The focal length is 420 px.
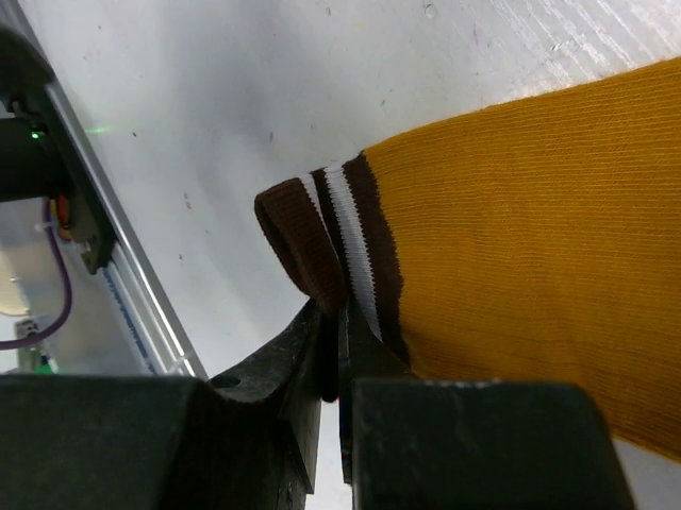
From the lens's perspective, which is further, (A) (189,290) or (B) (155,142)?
(A) (189,290)

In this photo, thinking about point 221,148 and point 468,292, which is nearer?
point 468,292

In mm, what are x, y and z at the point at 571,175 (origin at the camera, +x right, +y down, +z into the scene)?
(47, -16, 88)

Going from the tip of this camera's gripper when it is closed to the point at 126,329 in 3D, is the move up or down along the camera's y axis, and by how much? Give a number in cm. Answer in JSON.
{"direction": "down", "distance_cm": 4.7}

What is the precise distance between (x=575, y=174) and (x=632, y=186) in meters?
0.01

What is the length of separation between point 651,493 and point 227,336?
19.4 centimetres

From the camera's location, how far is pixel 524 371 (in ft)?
0.35

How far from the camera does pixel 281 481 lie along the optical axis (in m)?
0.06

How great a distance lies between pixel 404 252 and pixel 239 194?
0.09m

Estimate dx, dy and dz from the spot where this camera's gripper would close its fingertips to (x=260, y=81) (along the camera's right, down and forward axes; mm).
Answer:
(-28, -83, 6)

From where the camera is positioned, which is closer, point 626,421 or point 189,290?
point 626,421

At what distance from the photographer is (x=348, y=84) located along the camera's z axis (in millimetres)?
128

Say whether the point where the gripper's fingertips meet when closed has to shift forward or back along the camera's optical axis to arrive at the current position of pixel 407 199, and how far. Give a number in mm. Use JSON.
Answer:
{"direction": "back", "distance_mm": 33}

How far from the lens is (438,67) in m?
0.11

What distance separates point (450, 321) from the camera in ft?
0.38

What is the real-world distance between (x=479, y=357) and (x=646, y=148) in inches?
2.52

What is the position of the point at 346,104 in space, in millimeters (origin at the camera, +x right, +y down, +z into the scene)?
(-1, -47, 131)

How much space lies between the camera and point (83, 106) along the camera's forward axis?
11.39 inches

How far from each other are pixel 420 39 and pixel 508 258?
6.1 centimetres

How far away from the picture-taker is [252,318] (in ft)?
0.68

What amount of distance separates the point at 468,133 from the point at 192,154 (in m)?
0.15

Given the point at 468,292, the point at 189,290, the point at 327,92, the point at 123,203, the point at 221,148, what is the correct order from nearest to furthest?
the point at 468,292 < the point at 327,92 < the point at 221,148 < the point at 189,290 < the point at 123,203

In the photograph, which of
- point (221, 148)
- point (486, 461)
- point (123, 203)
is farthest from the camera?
point (123, 203)

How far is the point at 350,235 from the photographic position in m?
0.13

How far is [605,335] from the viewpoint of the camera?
92 millimetres

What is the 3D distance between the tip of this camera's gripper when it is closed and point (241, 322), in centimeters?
8.7

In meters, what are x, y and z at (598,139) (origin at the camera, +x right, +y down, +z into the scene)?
(0.050, -0.023, 0.084)
